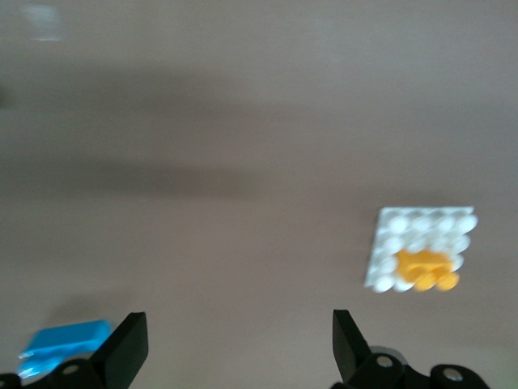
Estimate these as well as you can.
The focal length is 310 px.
The gap from the gripper tips to the yellow block is around 331 millimetres.
